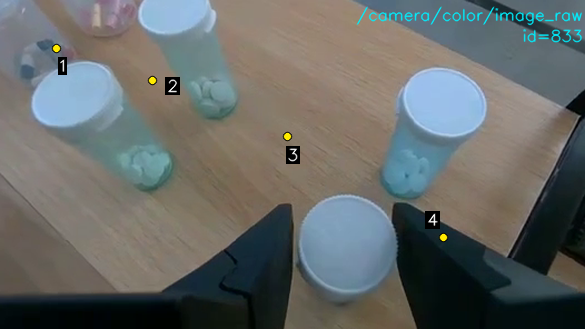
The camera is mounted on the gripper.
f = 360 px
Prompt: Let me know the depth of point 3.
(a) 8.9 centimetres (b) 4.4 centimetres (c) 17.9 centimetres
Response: c

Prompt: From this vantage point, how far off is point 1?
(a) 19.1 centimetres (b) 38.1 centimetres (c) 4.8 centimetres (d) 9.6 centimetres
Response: a

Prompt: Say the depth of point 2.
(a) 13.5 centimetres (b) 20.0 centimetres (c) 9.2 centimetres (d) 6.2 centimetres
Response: b

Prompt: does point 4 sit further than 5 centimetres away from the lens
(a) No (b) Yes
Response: b

